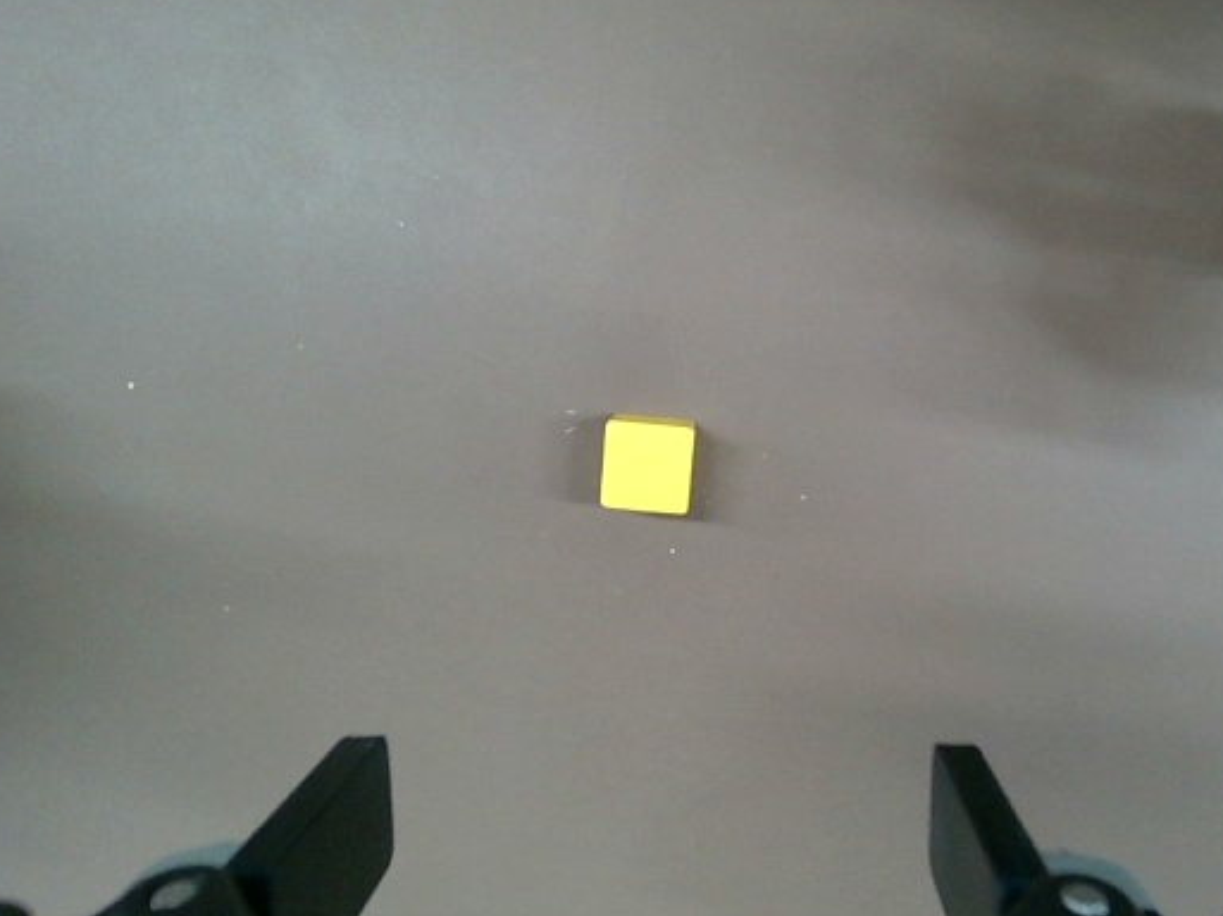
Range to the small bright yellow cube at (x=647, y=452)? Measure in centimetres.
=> about 51.6 centimetres
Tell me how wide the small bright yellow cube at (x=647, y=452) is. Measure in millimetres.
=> about 49 millimetres
